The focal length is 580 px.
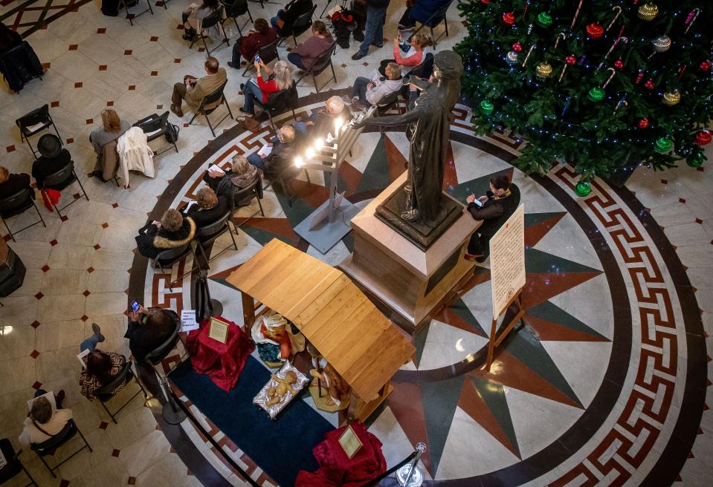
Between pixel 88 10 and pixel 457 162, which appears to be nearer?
pixel 457 162

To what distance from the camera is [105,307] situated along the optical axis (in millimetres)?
7504

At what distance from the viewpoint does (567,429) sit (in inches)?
256

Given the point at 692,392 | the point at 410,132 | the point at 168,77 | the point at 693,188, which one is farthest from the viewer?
the point at 168,77

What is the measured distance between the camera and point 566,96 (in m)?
7.58

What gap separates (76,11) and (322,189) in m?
6.47

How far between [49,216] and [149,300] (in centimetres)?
224

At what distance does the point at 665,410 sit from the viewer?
6.60 m

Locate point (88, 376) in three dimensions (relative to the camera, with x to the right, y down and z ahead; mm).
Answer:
(-2907, 1438, 6234)

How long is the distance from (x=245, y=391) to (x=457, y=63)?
14.1 feet

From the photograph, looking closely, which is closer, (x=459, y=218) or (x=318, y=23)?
(x=459, y=218)

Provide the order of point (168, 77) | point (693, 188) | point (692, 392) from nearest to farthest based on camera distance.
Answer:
point (692, 392) < point (693, 188) < point (168, 77)

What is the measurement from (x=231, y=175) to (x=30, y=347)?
3.29 meters

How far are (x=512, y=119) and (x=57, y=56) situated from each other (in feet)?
26.4

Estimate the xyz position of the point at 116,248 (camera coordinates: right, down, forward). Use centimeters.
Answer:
(-336, 7, 805)

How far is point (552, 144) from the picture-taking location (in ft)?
26.6

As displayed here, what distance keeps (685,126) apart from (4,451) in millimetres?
8540

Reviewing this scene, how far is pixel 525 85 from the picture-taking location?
8.05m

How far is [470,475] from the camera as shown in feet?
20.5

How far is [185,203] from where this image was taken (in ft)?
26.8

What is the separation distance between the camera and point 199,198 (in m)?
7.15

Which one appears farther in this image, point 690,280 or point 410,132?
point 690,280

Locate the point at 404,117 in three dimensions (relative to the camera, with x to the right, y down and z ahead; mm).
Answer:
(428, -1117, 5102)
